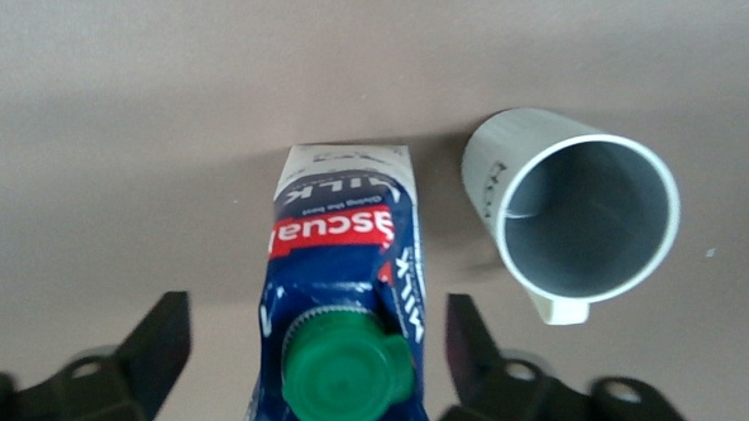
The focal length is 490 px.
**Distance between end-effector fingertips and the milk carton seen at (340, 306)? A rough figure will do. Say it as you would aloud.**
Four centimetres.

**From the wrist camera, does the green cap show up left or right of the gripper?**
Right.

